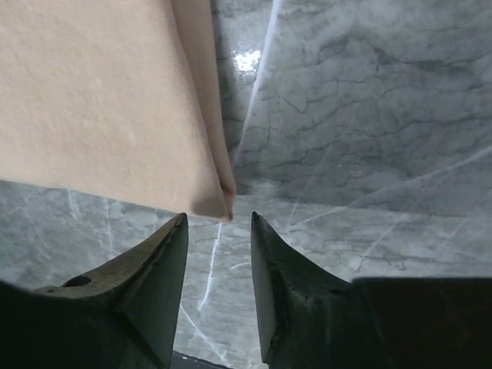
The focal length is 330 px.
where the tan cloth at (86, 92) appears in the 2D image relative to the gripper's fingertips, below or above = above
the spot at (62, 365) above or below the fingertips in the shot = below
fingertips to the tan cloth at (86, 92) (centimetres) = 8
